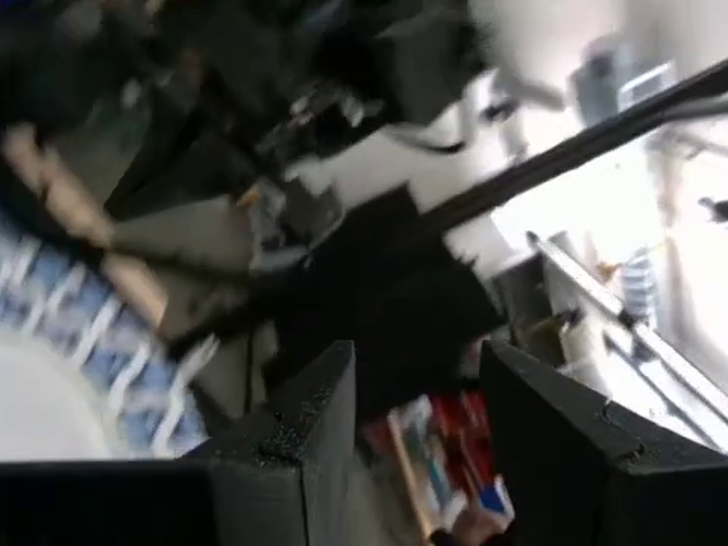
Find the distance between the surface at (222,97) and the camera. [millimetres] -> approx. 273 millimetres
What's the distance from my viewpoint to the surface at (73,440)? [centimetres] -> approx. 25.7 centimetres
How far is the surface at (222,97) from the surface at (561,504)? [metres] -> approx. 0.264 metres
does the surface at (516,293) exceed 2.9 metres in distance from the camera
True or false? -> true
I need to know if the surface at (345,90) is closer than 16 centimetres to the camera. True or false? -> false
